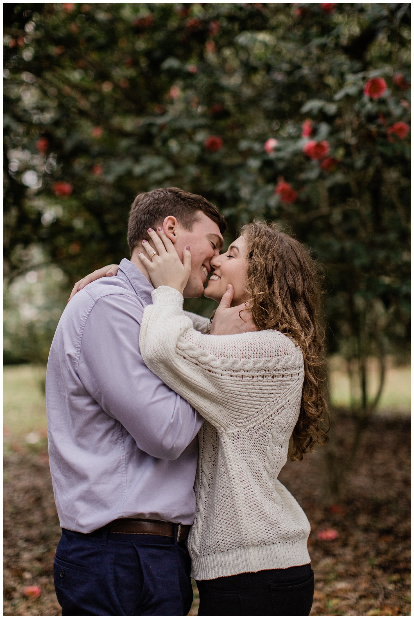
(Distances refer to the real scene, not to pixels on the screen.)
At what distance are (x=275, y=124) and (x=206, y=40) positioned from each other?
1104 mm

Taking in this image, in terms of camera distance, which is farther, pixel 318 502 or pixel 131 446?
pixel 318 502

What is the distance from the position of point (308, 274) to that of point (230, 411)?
724 mm

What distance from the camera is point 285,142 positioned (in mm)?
3525

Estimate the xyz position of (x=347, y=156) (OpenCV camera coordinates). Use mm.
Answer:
(1189, -1292, 3885)

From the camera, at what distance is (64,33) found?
4.57 metres

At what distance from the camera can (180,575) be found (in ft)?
5.13

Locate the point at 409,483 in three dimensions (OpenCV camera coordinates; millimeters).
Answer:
(2794, 2397, 6344)

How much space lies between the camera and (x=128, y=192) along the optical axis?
4.89 meters

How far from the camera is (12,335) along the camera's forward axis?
31.5 feet

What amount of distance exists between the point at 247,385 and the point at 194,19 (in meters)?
4.08

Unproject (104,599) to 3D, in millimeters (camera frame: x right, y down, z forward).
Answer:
(-320, 908, 1443)

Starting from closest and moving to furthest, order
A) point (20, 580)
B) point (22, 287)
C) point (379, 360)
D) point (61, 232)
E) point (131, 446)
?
point (131, 446), point (20, 580), point (61, 232), point (379, 360), point (22, 287)

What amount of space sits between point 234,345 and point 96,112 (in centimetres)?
449

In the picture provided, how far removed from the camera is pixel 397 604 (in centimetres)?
345

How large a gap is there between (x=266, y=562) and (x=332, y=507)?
13.5 ft

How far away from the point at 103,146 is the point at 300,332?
12.7 ft

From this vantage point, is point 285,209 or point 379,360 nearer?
point 285,209

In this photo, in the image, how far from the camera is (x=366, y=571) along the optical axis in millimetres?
3967

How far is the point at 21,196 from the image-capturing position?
454 cm

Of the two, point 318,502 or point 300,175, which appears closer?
point 300,175

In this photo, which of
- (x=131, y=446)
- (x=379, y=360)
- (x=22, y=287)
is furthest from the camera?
(x=22, y=287)

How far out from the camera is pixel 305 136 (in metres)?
3.46
